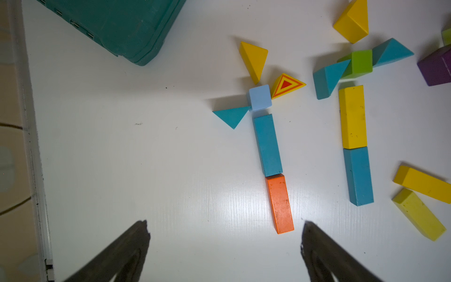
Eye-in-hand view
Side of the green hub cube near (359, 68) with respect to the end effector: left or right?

Right

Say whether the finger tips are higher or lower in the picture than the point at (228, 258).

Higher

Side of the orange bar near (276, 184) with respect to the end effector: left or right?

Right

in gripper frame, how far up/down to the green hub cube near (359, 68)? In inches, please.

2.9 in up

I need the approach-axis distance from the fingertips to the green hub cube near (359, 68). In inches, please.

7.2 in

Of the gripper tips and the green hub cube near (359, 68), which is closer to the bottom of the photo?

The gripper tips

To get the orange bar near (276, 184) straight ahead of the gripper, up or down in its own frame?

Down

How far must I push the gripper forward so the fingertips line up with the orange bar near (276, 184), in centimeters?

13.4 cm

